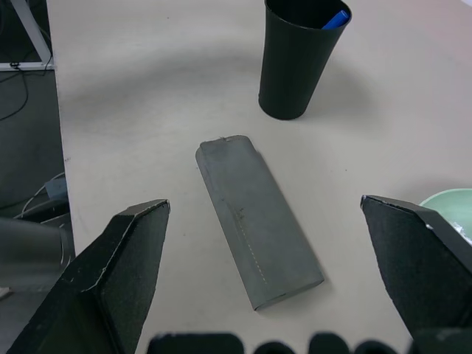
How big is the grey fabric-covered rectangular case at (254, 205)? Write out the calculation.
True size ≈ 15.0 cm
Edge pixels: (228, 136), (290, 296)
Size in pixels = sqrt((290 - 228)^2 + (296 - 136)^2) = 172 px
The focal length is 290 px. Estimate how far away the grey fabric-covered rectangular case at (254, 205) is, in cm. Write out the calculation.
Distance from the camera = focal length * true size / size in pixels = 290 * 15.0 / 172 = 25.3 cm
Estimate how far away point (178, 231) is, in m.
0.25
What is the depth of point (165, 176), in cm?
28.4
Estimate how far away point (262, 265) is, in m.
0.21
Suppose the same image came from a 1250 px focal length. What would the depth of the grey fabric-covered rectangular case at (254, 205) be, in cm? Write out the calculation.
Distance from the camera = focal length * true size / size in pixels = 1250 * 15.0 / 172 = 109.0 cm
